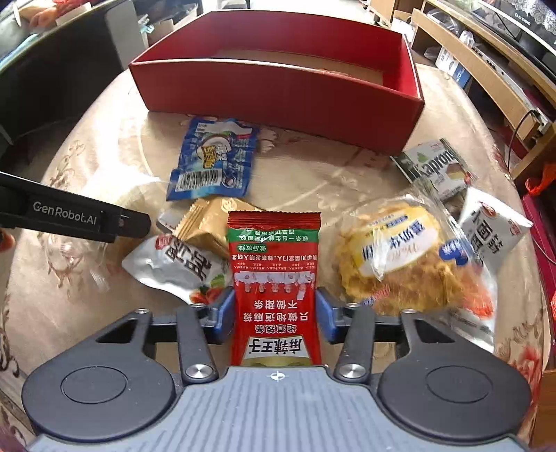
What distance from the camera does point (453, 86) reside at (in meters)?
0.285

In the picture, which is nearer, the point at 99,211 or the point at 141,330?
the point at 141,330

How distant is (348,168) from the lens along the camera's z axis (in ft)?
0.686

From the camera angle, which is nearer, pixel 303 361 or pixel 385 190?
pixel 303 361

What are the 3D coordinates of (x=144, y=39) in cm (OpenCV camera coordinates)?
(-36.6, -53.3, 48.5)

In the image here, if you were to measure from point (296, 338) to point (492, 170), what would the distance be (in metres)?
0.281

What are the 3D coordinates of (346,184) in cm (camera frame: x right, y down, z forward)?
(5.5, -4.1, 20.3)

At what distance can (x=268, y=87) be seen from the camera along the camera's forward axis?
19.1 centimetres

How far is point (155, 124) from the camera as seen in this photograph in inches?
9.43

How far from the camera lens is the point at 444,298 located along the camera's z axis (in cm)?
12.6

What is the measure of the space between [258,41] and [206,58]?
77 mm

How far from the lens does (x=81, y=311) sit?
0.156 m

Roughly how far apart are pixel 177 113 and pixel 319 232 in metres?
0.200

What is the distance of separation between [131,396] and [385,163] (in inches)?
9.27

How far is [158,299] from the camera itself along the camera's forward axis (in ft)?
0.542

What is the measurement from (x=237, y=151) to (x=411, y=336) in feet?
0.621

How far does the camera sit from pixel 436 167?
0.192m

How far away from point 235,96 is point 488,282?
0.856 feet

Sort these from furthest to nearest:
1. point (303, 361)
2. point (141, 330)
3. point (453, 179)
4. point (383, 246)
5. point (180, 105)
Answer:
1. point (180, 105)
2. point (453, 179)
3. point (383, 246)
4. point (303, 361)
5. point (141, 330)

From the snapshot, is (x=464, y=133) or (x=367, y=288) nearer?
(x=367, y=288)

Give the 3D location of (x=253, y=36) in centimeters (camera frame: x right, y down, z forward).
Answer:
(-3.5, -28.1, 28.9)

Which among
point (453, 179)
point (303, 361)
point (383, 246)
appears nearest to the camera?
point (303, 361)

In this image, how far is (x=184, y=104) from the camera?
230 mm
